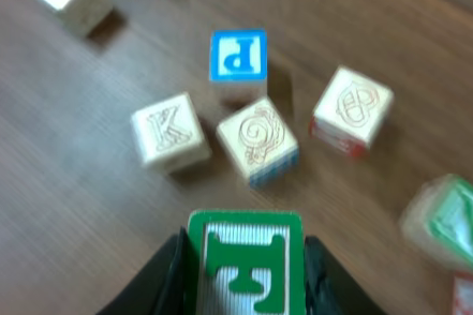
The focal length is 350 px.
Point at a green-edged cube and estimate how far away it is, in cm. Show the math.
Position in the image: (246, 256)
Edge pixels: (187, 264), (302, 264)
Size in pixels = 302 - 187 = 115 px
True size ≈ 2.8 cm
Depth = focal length · true size / size in pixels = 350 · 2.8 / 115 = 8.5 cm
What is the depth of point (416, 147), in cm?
19.8
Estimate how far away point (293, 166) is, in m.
0.20
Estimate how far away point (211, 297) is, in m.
0.08
